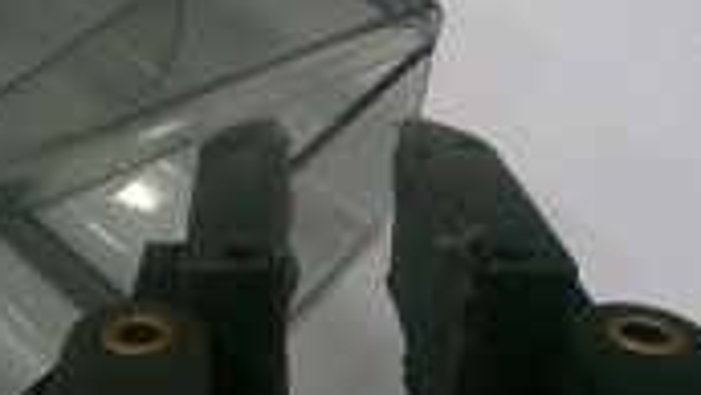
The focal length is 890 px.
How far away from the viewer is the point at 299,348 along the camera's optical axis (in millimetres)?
161

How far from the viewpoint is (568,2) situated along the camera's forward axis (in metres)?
0.23

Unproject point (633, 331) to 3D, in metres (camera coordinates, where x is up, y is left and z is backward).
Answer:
(-0.011, -0.023, -0.077)

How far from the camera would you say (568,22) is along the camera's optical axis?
221 millimetres

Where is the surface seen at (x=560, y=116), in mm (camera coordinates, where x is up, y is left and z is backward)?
(18, -46, -202)

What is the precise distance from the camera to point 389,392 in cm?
15.8

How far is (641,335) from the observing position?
77 mm

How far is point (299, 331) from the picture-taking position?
16.3cm

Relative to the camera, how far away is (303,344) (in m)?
0.16

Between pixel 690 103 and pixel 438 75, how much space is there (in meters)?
0.06

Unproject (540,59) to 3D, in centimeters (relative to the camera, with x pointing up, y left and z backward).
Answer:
(3.3, -4.4, -21.2)

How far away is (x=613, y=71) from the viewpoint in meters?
0.21

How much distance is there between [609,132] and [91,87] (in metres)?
0.12

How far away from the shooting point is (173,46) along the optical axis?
205mm
